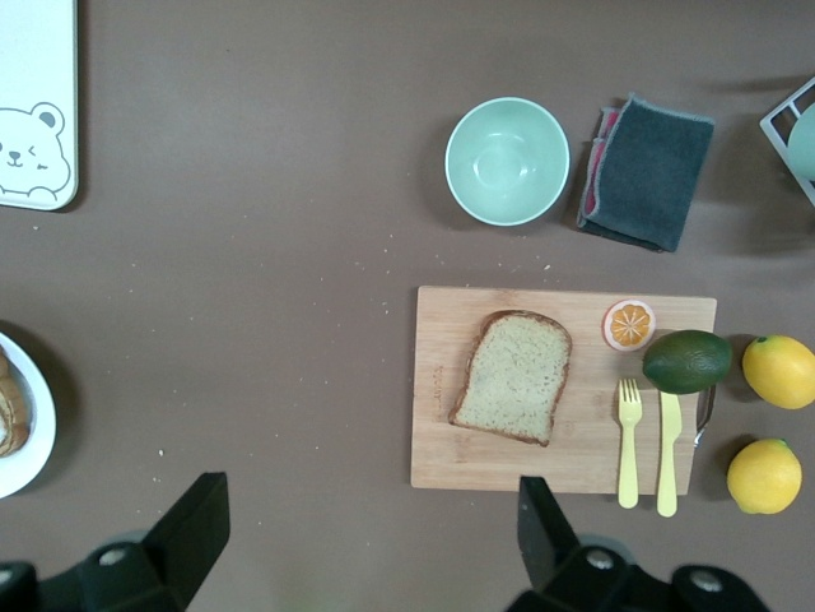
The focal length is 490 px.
How wide does the hand have to open to take the green bowl located at <507, 147>?
A. 26 millimeters
B. 251 millimeters
C. 55 millimeters
D. 117 millimeters
D. 117 millimeters
